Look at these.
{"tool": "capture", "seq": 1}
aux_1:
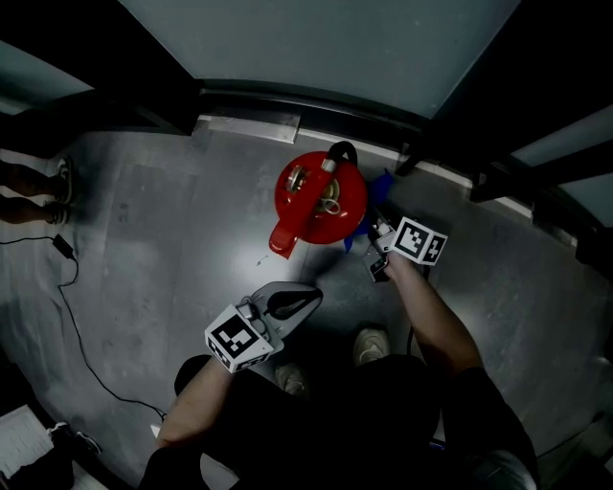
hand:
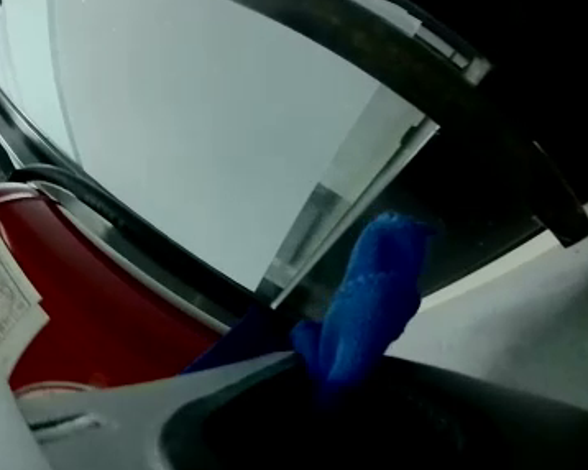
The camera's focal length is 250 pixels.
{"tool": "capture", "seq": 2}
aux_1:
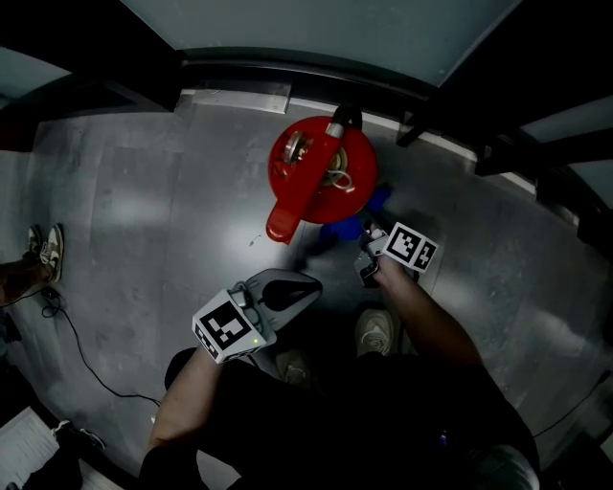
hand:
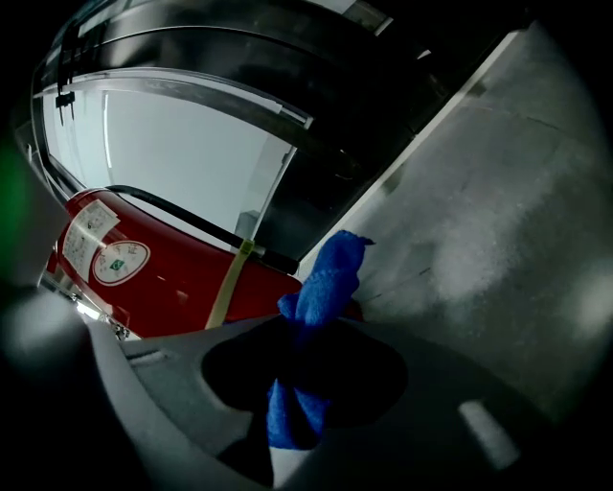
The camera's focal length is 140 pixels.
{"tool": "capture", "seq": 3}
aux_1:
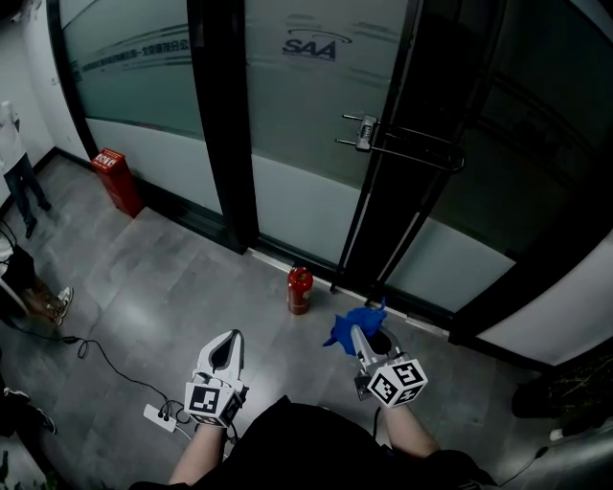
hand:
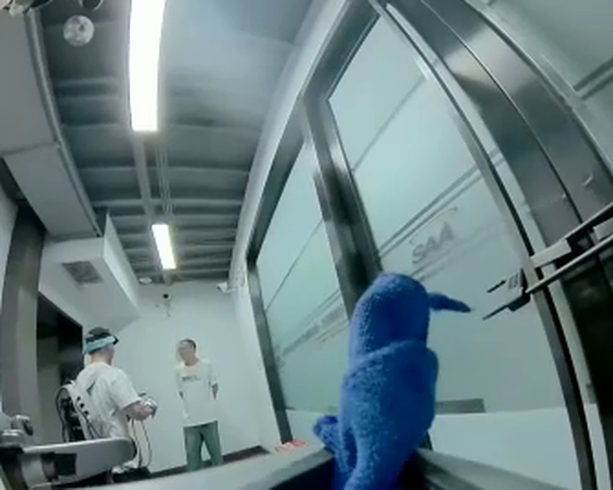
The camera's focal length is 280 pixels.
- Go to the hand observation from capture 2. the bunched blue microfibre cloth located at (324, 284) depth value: 8.7 cm
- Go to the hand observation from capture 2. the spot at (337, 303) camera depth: 8.6 cm
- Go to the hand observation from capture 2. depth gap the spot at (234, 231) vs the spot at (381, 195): 19.3 cm
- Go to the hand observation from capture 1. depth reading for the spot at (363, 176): 26.2 cm
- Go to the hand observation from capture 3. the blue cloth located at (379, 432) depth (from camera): 6.6 cm
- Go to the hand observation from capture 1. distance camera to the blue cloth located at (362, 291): 8.7 cm
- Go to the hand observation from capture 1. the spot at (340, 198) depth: 29.8 cm
